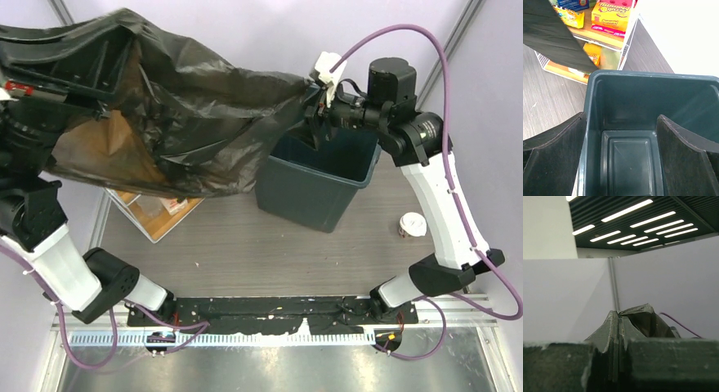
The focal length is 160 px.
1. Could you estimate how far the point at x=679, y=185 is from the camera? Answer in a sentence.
The scene depth at the point at x=679, y=185 is 88 mm.
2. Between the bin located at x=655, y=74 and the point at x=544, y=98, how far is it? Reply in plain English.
Straight-line distance, the point at x=544, y=98 to the bin located at x=655, y=74: 476 mm.
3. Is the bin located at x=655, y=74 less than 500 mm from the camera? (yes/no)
Yes.
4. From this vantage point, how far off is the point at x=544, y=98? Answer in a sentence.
The point at x=544, y=98 lies at roughly 608 mm from the camera.
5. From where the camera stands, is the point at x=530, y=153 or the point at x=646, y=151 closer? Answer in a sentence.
Checking the point at x=530, y=153 against the point at x=646, y=151, the one with less depth is the point at x=530, y=153.
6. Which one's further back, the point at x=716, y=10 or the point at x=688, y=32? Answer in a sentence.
Of the two, the point at x=716, y=10 and the point at x=688, y=32, the farther is the point at x=688, y=32.
